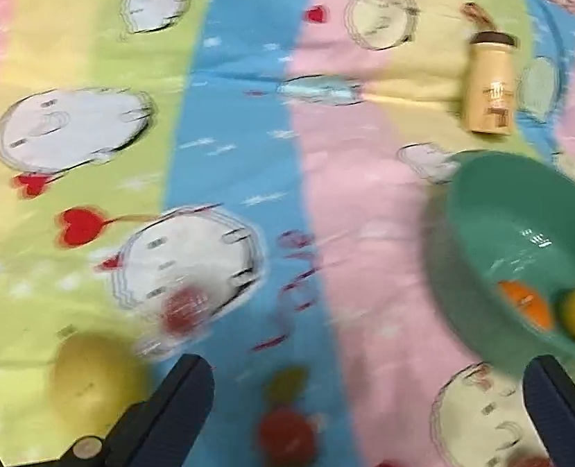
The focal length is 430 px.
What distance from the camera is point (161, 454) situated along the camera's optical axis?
0.276 ft

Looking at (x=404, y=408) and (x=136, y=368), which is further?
(x=404, y=408)

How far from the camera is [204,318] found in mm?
264

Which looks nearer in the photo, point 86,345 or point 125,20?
point 86,345

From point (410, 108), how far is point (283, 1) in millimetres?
218

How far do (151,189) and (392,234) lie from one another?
0.203 meters

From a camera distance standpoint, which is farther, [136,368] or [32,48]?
[32,48]

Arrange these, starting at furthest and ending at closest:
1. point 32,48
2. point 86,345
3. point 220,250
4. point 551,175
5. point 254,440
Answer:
point 32,48 > point 551,175 > point 220,250 > point 254,440 > point 86,345

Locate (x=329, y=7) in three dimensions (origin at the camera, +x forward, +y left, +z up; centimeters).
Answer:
(46.0, -4.0, 27.1)

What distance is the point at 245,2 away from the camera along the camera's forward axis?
44.6 cm

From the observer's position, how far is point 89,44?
0.430 meters

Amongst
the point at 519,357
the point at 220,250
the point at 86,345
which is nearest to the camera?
the point at 86,345

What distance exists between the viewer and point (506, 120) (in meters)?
0.480

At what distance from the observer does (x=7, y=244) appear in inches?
10.55

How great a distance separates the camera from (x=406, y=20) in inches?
19.05

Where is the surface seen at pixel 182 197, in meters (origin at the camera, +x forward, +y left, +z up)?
(0.335, 0.085, 0.029)

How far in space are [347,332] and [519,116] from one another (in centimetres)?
51.0

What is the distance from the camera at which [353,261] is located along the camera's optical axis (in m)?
0.321

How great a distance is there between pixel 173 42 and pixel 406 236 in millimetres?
349

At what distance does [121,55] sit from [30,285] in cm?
31.1

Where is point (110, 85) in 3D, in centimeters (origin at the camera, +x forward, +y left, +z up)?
(44.5, 21.2, 16.8)

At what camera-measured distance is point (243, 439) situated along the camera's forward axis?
0.704ft

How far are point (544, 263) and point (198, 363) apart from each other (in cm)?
35.9
